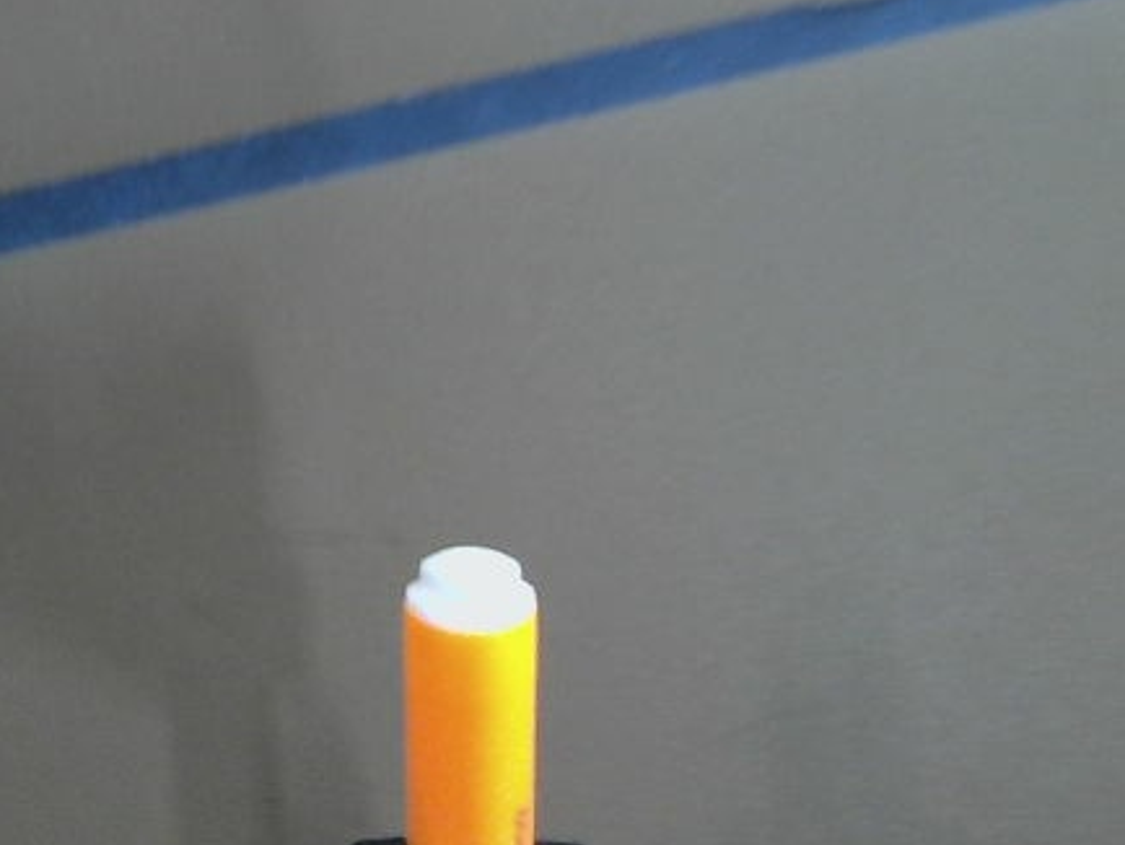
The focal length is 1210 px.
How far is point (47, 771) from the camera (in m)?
0.204
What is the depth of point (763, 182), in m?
0.208
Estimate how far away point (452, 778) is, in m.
0.147
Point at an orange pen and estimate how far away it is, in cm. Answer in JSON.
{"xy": [470, 602], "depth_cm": 14.5}
